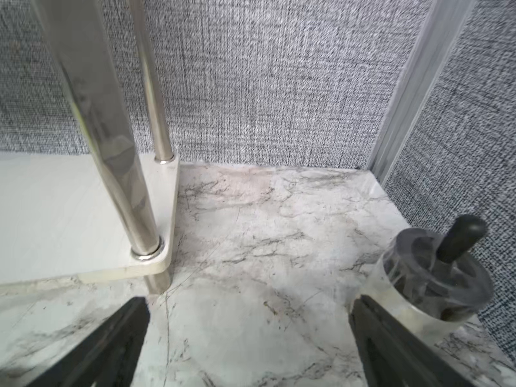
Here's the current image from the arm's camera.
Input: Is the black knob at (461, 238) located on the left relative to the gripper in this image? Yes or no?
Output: No
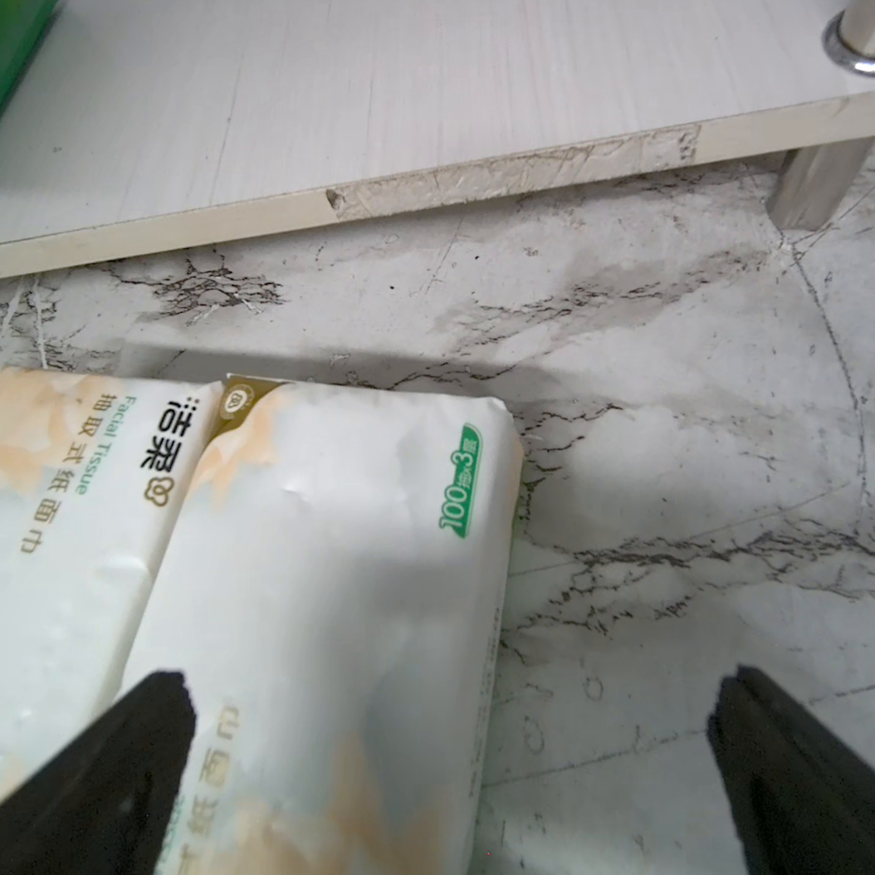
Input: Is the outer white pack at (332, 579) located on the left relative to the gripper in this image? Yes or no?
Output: Yes
